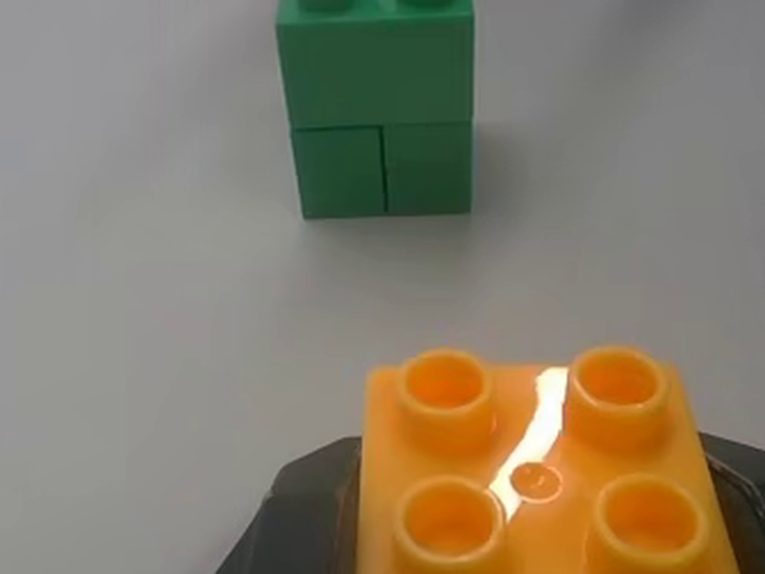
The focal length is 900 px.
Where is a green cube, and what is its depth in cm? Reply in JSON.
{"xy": [374, 23], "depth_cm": 13.8}
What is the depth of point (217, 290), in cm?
14.8
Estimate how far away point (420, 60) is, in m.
0.142
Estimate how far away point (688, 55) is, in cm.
19.1
